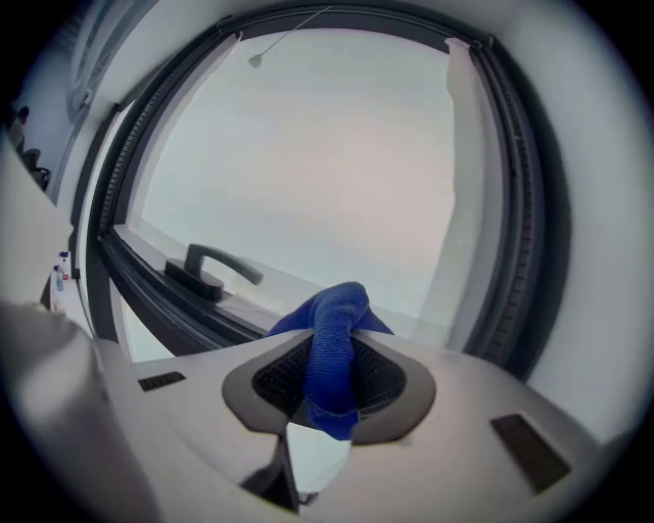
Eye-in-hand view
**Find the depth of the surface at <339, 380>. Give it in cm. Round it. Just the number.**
8

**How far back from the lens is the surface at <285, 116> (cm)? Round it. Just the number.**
19

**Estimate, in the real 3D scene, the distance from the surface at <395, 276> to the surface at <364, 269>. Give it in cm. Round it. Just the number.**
4

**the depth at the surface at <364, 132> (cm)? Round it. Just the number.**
18

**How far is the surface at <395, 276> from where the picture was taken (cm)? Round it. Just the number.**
19

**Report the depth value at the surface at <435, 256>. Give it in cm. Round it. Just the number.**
18

